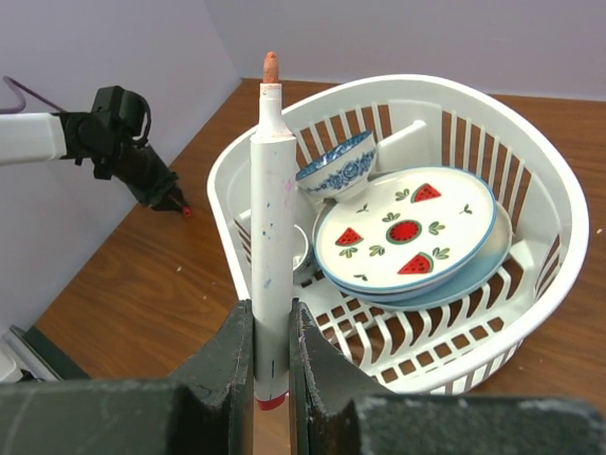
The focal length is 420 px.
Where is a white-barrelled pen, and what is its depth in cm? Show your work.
Pixel: (270, 212)
Edges: (251, 230), (293, 230)
Size in pixels = 293 - 251 = 42 px
Actual size: about 1.2 cm
Depth = focal length * actual size / size in pixels = 420 * 1.2 / 42 = 12.0 cm
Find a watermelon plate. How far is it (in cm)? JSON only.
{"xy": [405, 226], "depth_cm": 48.3}
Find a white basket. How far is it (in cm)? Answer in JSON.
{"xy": [564, 212], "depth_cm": 35.3}
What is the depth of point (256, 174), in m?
0.108
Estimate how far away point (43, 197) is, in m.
0.746
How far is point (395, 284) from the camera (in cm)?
42.7
